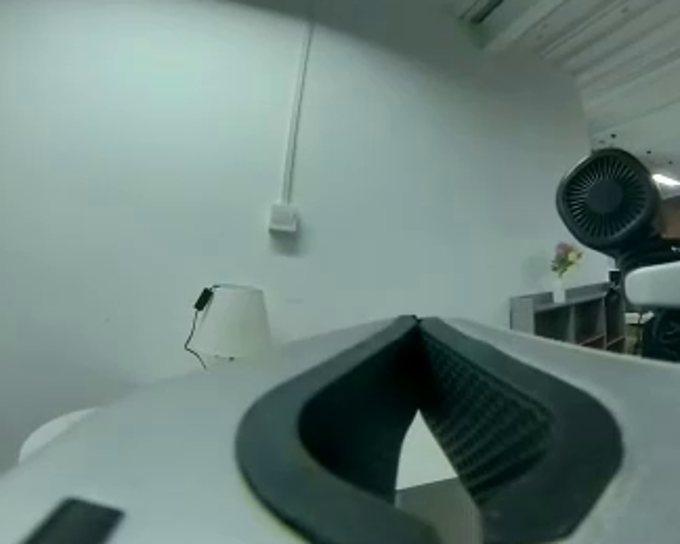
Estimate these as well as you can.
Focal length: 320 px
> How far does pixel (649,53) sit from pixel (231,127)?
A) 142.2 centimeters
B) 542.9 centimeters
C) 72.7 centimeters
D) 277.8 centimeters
D
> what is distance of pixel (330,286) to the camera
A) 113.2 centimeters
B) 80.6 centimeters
A
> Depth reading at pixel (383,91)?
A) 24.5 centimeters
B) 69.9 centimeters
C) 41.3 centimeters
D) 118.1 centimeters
D
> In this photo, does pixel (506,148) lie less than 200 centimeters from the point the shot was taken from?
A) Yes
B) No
A
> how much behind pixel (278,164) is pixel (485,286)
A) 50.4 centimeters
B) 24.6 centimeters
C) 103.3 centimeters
B
